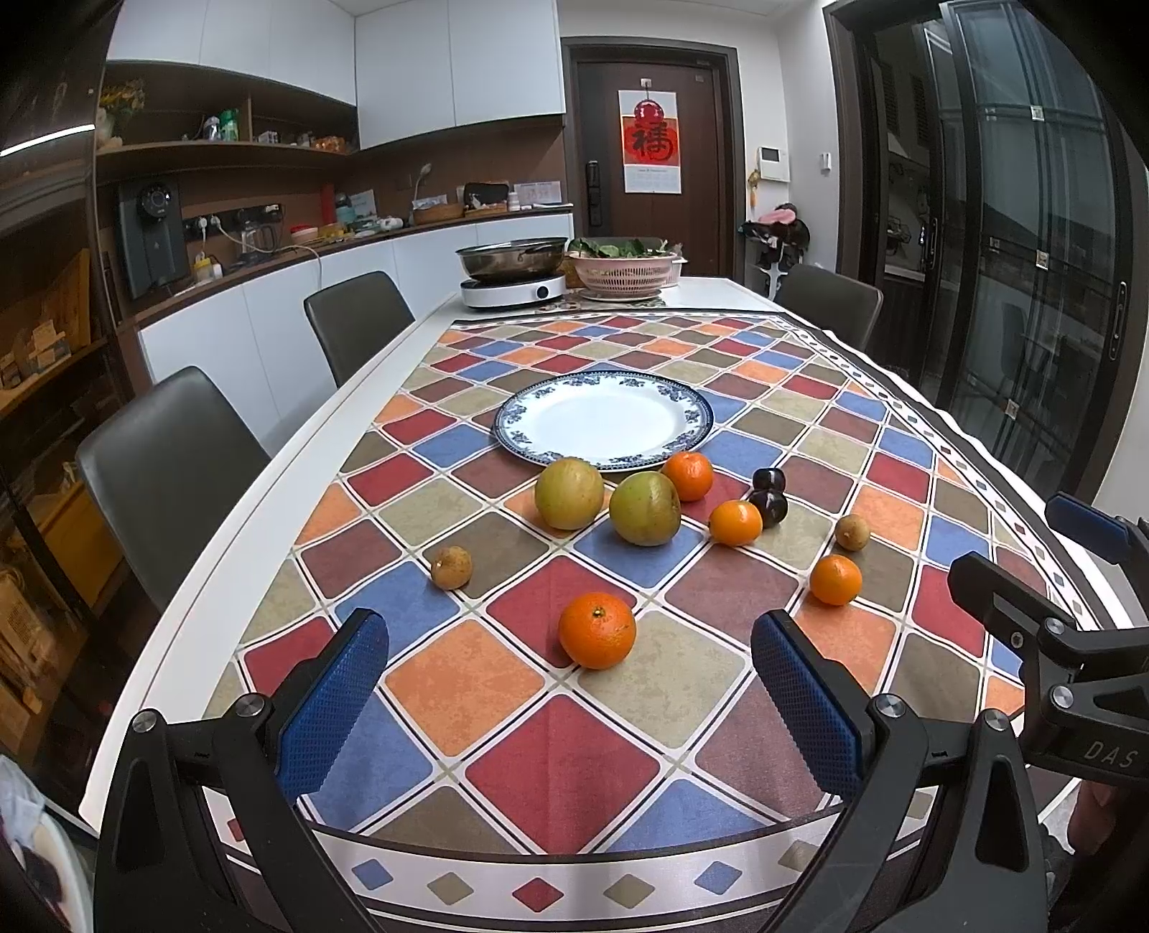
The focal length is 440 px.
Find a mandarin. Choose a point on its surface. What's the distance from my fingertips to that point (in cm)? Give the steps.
Where the fingertips would meet: at (568, 603), depth: about 13.1 cm
Mandarin: at (597, 630), depth: about 20.8 cm
Ahead = object depth - fingertip depth = 20.8 - 13.1 = 7.7 cm
Right of the fingertips: about 1.4 cm
Down from the fingertips: about 3.5 cm
Straight-line distance = sqrt(ahead^2 + right^2 + down^2) = sqrt(7.7^2 + 1.4^2 + 3.5^2) = 8.6 cm
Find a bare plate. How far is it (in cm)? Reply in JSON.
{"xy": [603, 420], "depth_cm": 44.3}
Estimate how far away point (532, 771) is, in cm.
17.5
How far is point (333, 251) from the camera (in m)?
1.288
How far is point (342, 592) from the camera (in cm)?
27.3
